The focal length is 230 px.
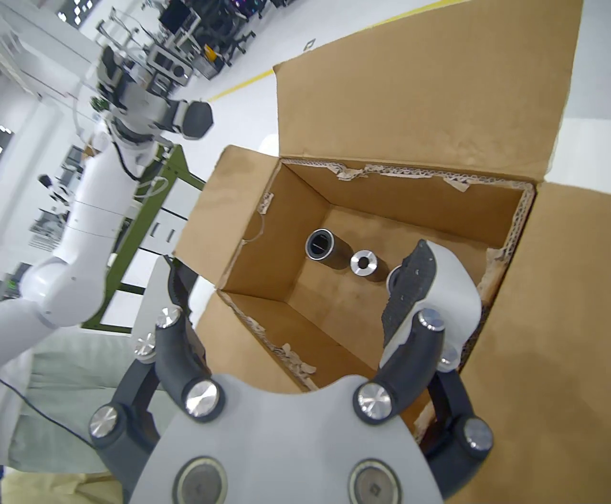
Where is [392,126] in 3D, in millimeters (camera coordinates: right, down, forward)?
(92, -109, 209)

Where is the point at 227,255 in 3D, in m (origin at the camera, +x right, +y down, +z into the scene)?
(-0.106, 0.020, 0.353)

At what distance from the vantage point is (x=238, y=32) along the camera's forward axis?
3.311 m

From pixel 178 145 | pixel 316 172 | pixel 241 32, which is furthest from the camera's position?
pixel 241 32

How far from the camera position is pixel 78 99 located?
4369 mm

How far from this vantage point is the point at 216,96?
304.7 centimetres

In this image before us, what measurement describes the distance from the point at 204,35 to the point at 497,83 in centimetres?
449.2

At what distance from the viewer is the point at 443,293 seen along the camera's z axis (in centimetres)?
7.5

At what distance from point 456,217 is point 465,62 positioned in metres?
0.153

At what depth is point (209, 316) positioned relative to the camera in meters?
0.332

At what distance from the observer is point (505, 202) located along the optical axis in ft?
0.571

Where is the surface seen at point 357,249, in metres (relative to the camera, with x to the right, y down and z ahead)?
(0.105, 0.013, 0.389)

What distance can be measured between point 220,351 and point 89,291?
0.297 meters

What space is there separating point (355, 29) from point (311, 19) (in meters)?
0.866

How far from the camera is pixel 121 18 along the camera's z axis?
397.7 centimetres

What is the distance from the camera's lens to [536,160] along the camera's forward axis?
140 millimetres

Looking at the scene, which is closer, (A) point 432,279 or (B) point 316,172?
(A) point 432,279

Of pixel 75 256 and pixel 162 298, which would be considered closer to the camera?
pixel 162 298

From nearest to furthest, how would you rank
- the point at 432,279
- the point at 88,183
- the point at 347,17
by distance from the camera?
1. the point at 432,279
2. the point at 88,183
3. the point at 347,17

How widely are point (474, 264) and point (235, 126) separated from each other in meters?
2.568

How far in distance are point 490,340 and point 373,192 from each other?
0.674ft

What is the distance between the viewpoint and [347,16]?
1.793m

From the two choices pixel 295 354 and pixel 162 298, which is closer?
pixel 162 298
